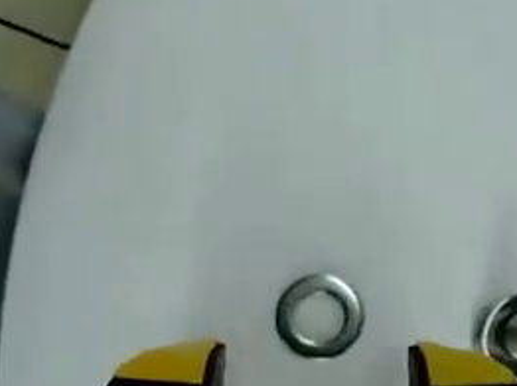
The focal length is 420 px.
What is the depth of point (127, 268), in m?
0.175
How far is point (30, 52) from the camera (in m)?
1.081
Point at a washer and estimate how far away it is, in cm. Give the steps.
Location: (324, 284)
Endpoints: (277, 316), (364, 316)
Apparent size = 364 - 277 = 87 px
Real size ≈ 3.5 cm
Depth = focal length × real size / apparent size = 420 × 3.5 / 87 = 16.9 cm
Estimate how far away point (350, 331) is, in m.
0.157
